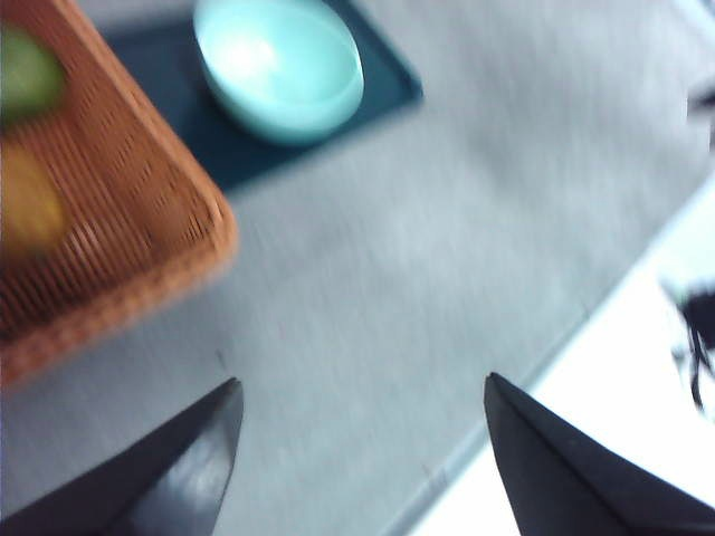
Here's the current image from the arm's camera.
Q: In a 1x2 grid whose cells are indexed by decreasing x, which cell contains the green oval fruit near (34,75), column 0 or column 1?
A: column 1
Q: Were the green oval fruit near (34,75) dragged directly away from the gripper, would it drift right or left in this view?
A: left
